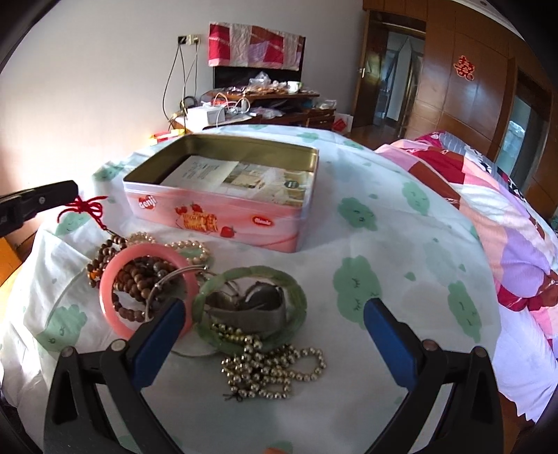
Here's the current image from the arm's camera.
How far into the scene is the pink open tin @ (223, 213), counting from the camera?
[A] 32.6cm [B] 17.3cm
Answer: [B] 17.3cm
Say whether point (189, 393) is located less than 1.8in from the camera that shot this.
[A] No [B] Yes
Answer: [A] No
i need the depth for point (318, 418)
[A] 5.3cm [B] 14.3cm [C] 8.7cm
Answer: [C] 8.7cm
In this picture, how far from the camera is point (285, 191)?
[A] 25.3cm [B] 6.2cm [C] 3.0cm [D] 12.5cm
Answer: [A] 25.3cm
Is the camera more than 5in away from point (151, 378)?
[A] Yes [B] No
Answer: [B] No
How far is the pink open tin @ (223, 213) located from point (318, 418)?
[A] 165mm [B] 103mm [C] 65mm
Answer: [A] 165mm
